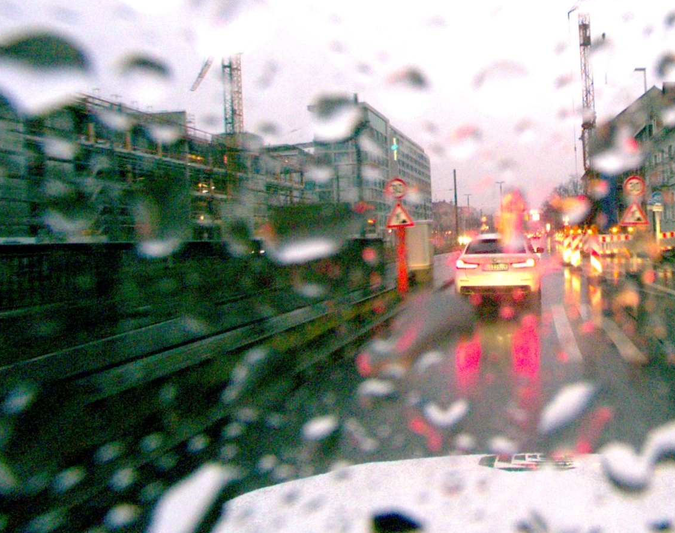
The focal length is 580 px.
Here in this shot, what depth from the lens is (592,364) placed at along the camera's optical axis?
15357 millimetres

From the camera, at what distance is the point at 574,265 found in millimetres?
15866

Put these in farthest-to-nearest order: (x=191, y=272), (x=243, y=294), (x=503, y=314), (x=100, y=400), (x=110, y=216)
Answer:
1. (x=110, y=216)
2. (x=503, y=314)
3. (x=243, y=294)
4. (x=191, y=272)
5. (x=100, y=400)

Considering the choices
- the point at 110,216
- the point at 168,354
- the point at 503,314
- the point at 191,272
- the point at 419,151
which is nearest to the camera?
the point at 168,354

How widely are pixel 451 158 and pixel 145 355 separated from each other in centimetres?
1198

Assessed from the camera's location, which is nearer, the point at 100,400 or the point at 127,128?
the point at 100,400

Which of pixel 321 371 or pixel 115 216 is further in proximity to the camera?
pixel 115 216

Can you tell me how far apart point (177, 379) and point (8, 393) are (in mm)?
1301

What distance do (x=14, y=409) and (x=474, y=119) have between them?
13.2m

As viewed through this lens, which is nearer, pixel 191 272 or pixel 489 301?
pixel 191 272

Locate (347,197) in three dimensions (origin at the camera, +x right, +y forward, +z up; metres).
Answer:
(0.39, 16.34, 1.85)

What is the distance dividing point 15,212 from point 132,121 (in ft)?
60.9

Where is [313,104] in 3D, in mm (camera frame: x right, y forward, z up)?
(-476, 15827, 4187)

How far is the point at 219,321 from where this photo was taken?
6.26m

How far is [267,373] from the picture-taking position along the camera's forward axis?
21.5 ft

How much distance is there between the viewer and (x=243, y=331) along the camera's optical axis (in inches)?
268

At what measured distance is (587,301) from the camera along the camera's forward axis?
1575 cm

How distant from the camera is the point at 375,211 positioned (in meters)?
16.3

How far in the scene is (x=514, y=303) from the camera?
35.3 feet

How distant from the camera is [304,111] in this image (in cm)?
1586

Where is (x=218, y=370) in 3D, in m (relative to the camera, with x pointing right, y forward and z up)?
(-0.96, 5.88, -0.91)

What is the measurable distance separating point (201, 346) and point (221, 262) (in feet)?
2.95

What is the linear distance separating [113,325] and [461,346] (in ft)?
23.8
